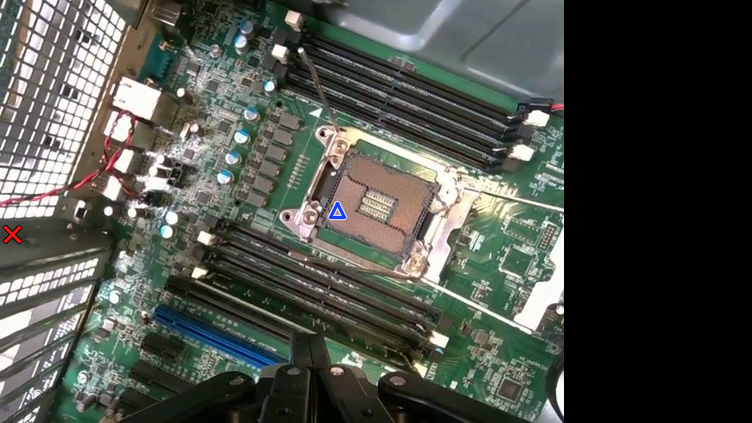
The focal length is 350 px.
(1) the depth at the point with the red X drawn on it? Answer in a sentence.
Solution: That's 0.164 m.
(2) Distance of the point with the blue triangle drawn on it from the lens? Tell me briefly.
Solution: 0.213 m, roughly.
